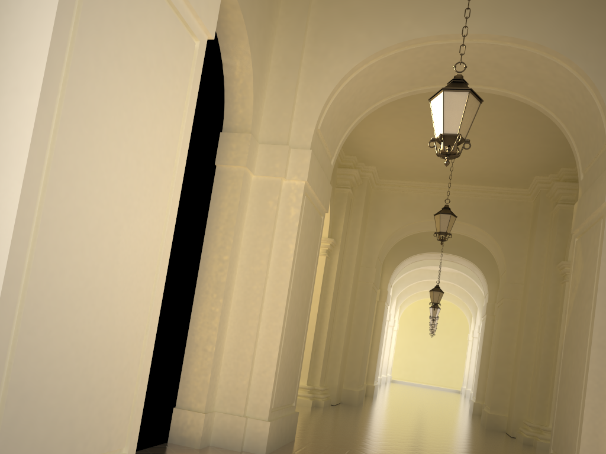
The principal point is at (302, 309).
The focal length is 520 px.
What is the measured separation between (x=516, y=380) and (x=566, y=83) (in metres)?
8.31

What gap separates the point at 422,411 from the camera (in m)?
16.4

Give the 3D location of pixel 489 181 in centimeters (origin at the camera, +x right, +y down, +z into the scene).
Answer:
(501, -346, 1396)

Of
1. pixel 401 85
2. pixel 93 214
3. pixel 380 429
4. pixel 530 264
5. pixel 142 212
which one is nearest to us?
pixel 93 214

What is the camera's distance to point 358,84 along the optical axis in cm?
727

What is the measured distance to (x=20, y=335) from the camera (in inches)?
97.0

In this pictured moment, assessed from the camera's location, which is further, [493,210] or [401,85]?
[493,210]

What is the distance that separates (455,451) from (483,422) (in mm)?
5836

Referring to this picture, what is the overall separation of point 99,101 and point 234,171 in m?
3.92

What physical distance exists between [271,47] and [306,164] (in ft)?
5.54

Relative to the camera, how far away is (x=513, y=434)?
42.0 feet

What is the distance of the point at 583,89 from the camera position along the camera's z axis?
20.9ft

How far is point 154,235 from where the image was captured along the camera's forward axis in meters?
3.48

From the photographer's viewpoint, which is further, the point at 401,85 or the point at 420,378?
the point at 420,378

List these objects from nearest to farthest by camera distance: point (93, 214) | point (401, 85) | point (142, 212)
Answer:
point (93, 214) < point (142, 212) < point (401, 85)

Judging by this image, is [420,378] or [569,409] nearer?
[569,409]

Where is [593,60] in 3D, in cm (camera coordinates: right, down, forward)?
(344, -295, 613)

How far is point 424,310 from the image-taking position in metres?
40.7

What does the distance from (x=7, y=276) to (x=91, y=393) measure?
37.5 inches

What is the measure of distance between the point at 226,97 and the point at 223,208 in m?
1.45

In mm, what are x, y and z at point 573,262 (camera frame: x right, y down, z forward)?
(3707, -642, 7095)

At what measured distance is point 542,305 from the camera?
12759 millimetres

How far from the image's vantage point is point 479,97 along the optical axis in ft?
15.7
